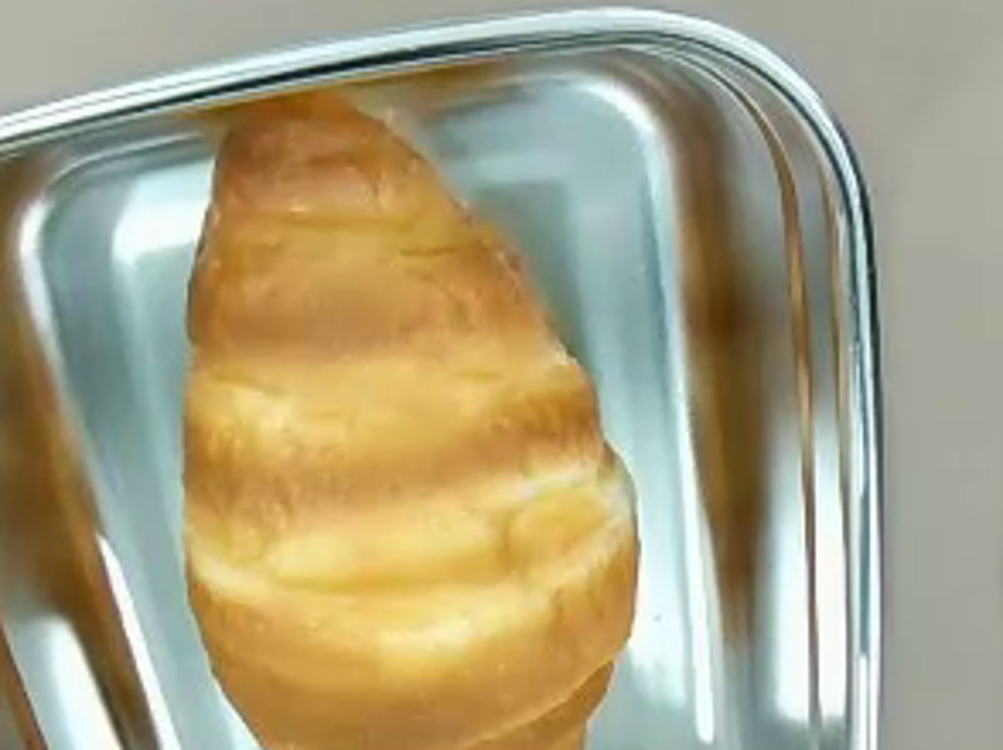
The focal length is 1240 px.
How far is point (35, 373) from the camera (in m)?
0.19
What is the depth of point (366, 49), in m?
0.13
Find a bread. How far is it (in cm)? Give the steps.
Location: (411, 496)
Opposite edges: (185, 513), (632, 513)
Size in pixels = 632 - 185 = 447 px
Physical size ≈ 6.4 cm
Depth = focal length · physical size / size in pixels = 1240 · 6.4 / 447 = 17.8 cm
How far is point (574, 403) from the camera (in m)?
0.17
